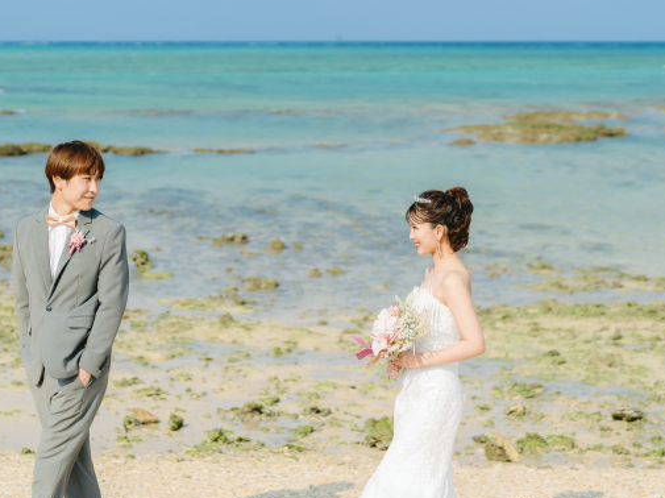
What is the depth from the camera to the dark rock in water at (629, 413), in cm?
823.4
